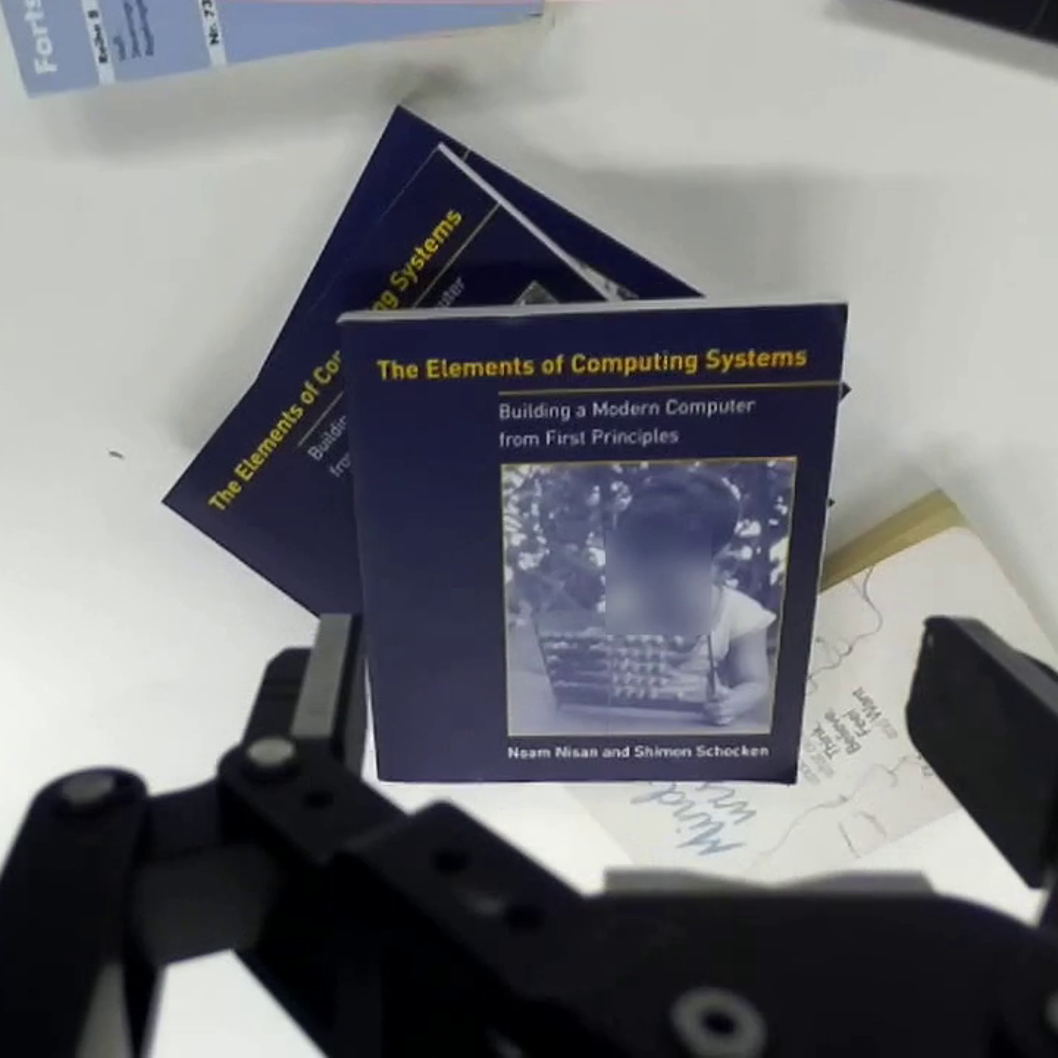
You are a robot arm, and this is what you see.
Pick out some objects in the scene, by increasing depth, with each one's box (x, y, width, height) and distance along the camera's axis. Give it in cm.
1. dark blue book: [341, 301, 505, 482]; 43.4 cm
2. dark blue book: [165, 110, 526, 503]; 45.5 cm

